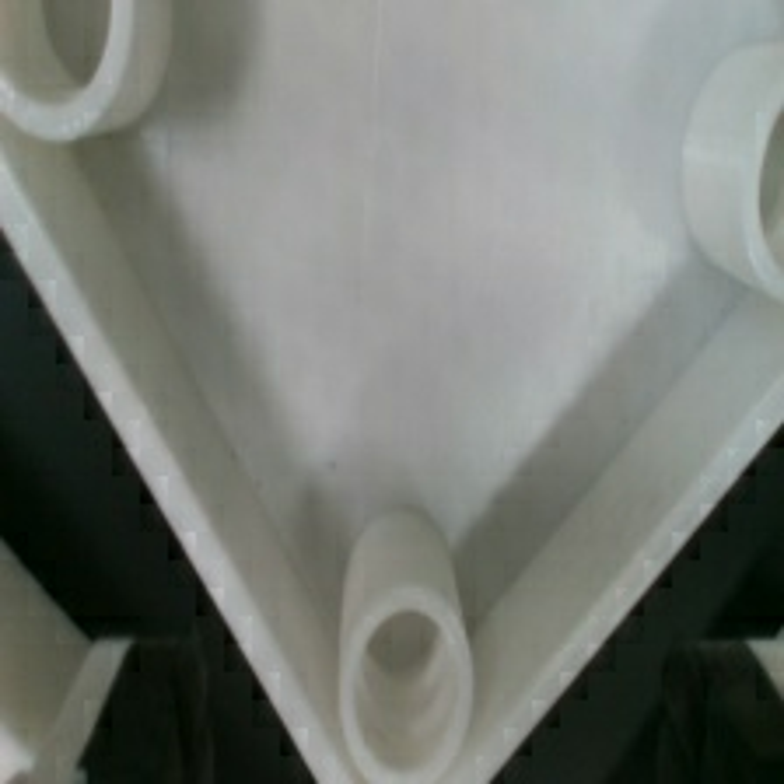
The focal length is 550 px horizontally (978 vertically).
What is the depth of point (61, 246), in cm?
12.0
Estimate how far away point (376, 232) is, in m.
0.144
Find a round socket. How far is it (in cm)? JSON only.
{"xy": [407, 649], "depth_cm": 16.5}
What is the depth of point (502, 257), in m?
0.148
